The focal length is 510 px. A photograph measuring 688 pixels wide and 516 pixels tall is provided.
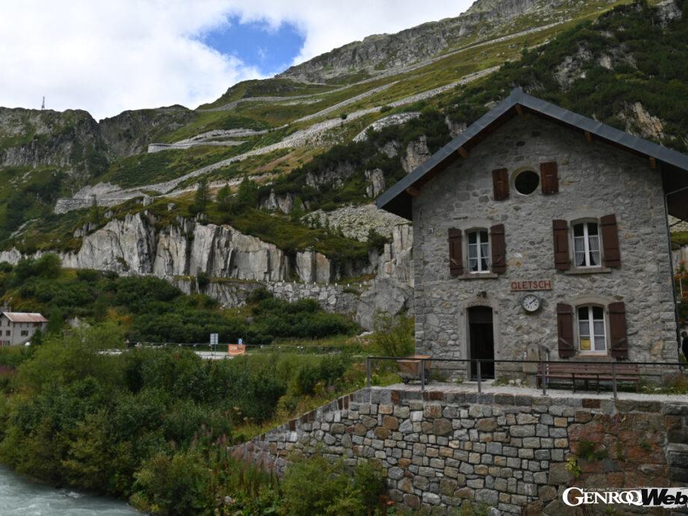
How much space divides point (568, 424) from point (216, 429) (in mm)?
10493

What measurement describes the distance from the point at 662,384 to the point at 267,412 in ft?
39.5

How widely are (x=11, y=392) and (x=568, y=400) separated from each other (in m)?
26.4

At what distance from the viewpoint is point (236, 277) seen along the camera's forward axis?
176ft

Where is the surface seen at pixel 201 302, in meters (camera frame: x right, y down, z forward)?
(-13.52, 4.22, 48.04)

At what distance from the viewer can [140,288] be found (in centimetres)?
4939

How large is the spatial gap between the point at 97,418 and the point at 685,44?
9724 centimetres

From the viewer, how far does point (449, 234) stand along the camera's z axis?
15.7 m

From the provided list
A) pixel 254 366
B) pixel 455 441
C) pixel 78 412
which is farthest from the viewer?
pixel 254 366

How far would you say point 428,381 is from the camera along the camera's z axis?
44.2ft

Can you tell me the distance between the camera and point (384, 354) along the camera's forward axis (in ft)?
60.5

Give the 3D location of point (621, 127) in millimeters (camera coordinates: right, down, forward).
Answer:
(35079, -16539, 65230)

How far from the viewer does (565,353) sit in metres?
13.8

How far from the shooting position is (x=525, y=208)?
48.5ft

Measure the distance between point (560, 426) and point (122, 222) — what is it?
61.8 meters

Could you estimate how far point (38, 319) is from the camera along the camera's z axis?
4540cm

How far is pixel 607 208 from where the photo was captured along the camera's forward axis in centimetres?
1383

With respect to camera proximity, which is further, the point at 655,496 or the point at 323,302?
the point at 323,302

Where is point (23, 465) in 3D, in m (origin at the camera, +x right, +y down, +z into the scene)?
(-10.10, 6.53, 15.89)

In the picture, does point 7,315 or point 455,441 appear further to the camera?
point 7,315

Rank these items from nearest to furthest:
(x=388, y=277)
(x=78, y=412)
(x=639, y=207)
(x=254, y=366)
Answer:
(x=639, y=207) < (x=78, y=412) < (x=254, y=366) < (x=388, y=277)

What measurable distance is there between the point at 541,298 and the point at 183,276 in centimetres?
4468
